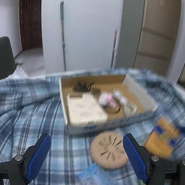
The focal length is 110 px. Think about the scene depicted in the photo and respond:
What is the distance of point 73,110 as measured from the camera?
0.769ft

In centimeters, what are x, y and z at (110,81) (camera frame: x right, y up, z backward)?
(6.5, 4.0, -40.3)

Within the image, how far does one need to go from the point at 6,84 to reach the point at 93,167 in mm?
291

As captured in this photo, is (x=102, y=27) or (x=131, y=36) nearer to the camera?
(x=131, y=36)

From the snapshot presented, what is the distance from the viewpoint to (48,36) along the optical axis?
1150 millimetres

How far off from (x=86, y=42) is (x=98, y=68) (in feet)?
1.317

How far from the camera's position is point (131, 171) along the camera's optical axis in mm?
170

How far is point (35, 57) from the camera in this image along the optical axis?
281.2cm

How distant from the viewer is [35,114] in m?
0.261

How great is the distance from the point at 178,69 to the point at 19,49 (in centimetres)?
430.8

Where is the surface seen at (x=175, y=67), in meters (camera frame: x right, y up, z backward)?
(1.221, 0.397, -1.311)

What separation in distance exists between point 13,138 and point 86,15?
1364mm

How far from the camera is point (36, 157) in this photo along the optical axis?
2.85 inches

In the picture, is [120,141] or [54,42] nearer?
[120,141]

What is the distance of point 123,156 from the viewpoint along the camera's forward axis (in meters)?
0.184

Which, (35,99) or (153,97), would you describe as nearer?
(35,99)

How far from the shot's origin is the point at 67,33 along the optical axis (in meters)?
1.183

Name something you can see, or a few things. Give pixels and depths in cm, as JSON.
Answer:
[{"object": "blue plaid cloth", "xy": [13, 112], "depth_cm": 23.4}, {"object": "round tan coaster", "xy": [109, 150], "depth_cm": 19.4}, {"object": "mop handle", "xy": [62, 35], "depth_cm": 117.8}]
